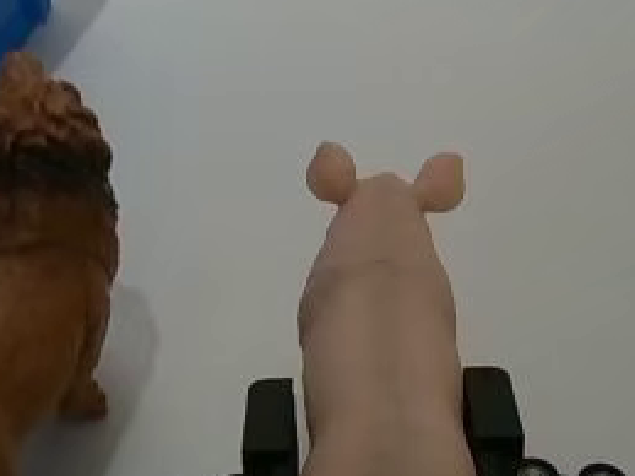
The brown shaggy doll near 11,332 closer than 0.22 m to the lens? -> yes
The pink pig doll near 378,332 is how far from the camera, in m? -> 0.165
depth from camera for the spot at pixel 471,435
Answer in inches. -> 6.2
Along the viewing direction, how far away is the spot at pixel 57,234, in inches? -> 6.8
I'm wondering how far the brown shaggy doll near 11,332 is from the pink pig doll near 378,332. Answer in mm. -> 62
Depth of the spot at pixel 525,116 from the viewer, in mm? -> 285
